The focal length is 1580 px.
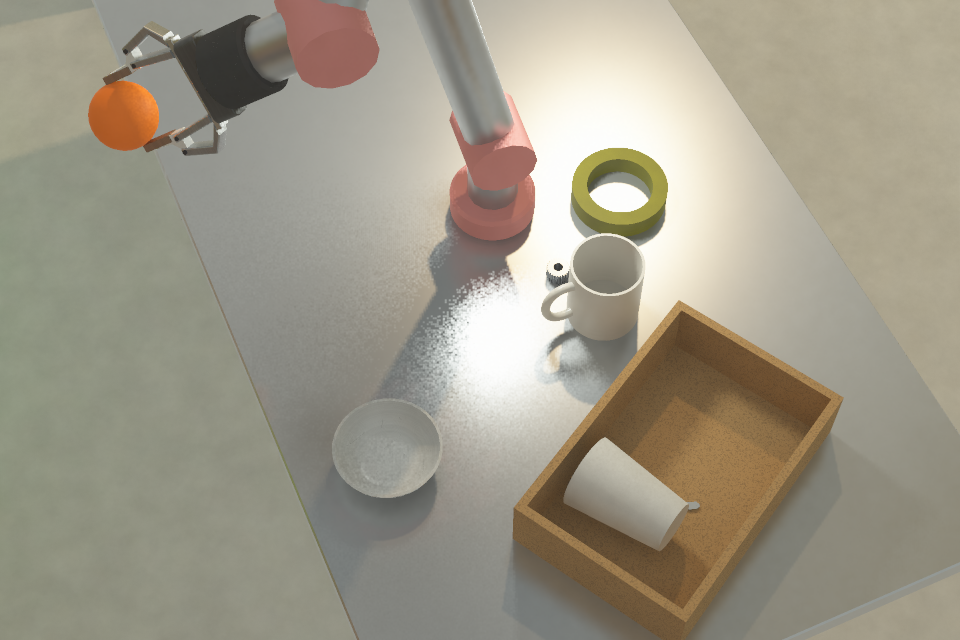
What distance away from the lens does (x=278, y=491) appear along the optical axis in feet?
7.864

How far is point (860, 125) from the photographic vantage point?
2765 mm

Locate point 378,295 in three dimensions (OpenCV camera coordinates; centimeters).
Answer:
(-11.4, -2.7, 177.3)

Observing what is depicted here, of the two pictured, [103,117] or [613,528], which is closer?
[103,117]

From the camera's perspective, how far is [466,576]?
1.596 m

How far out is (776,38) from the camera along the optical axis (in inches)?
113.02

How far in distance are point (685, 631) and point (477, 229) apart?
0.524 m

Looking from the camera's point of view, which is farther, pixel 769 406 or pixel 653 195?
pixel 653 195

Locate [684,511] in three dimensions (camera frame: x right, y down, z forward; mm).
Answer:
(204, 191, 1580)

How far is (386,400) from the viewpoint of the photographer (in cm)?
166.4

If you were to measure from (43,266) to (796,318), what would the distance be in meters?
1.375

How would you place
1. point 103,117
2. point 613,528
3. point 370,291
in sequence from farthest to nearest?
point 370,291 > point 613,528 > point 103,117

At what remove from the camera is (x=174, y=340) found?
8.325 feet

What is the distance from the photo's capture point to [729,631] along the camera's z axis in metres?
1.565

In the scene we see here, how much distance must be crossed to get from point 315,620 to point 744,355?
2.969ft

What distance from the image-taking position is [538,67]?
1948 millimetres

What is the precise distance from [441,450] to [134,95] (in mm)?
471
